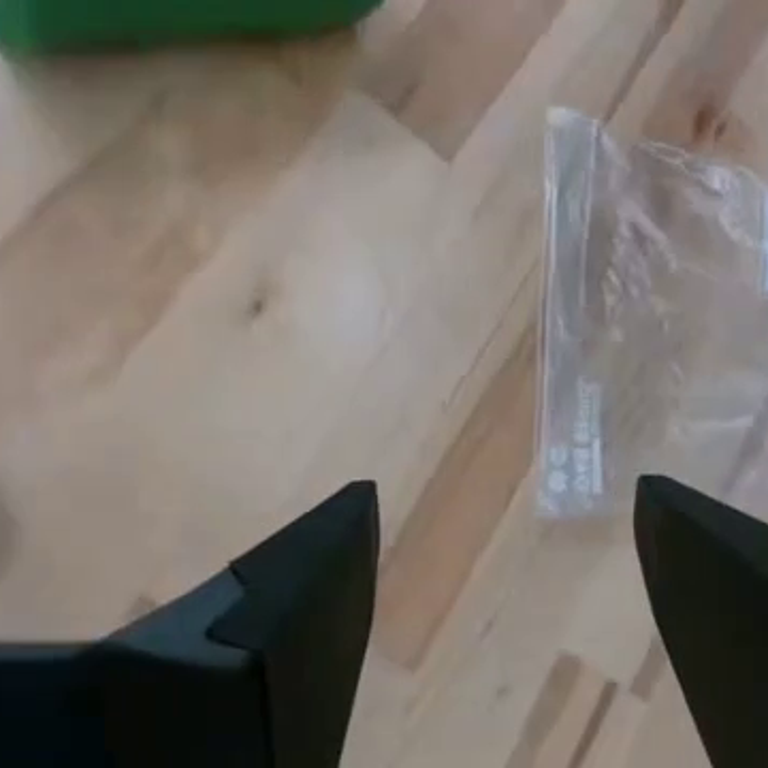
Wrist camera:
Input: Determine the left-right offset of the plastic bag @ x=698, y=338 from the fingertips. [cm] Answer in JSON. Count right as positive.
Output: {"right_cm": 9.3}
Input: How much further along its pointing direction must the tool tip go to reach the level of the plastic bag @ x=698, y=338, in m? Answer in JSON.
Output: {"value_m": 0.184}
